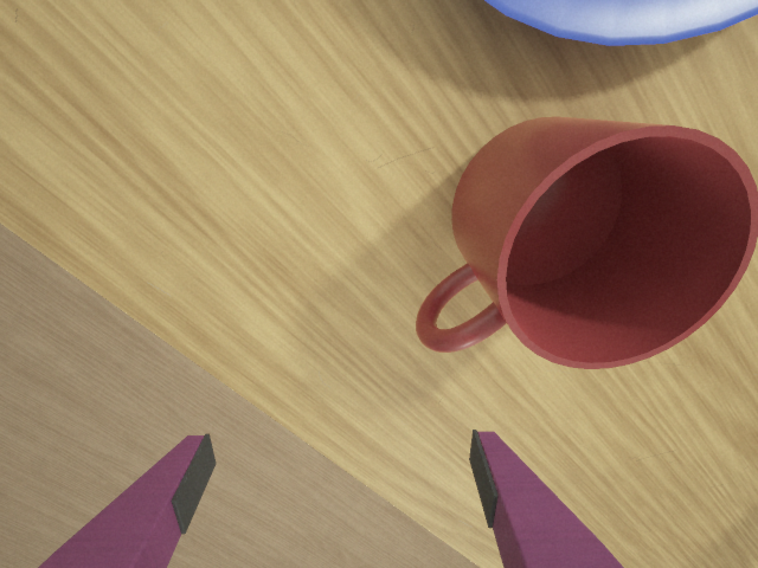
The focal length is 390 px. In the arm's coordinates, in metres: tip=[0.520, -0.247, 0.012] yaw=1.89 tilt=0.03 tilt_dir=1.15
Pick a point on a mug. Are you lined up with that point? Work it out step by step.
Mug: pixel (597, 239)
Going straight down, the gripper lands at: (350, 299)
Error right in the image ≈ 0.131 m
Error up in the image ≈ 0.035 m
Image right, in the arm's axes = (cos(yaw), sin(yaw)) = (cos(1.89), sin(1.89)) = (-0.314, 0.949)
Image up, in the arm's axes = (-sin(yaw), cos(yaw)) = (-0.949, -0.314)
Move = error right × image right + error up × image up = 0.131 × (-0.314, 0.949) + 0.035 × (-0.949, -0.314) = (-0.074, 0.113) m
Target = tip + move = (0.520, -0.247) + (-0.074, 0.113) = (0.446, -0.134) m
Distance to move = √((-0.074)² + 0.113²) = 0.135 m
Lined up (within 0.02 m)? 0.135 ≥ 0.02, so no
